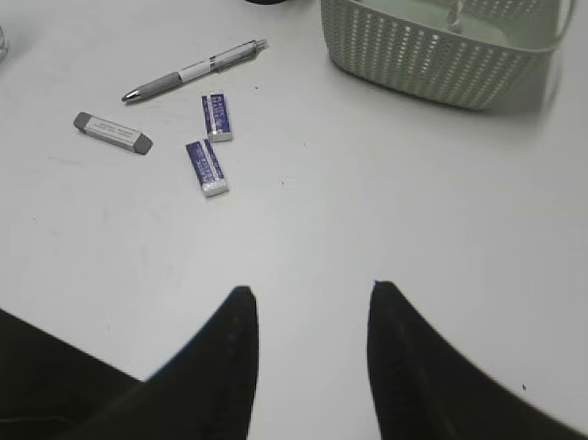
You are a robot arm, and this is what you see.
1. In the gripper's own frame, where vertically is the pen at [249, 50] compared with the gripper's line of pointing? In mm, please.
28 up
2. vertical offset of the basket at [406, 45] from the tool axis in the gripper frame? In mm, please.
38 up
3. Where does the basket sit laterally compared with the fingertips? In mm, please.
80 to the right
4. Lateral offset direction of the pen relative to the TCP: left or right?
left
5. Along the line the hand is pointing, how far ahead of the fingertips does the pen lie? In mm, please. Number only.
391
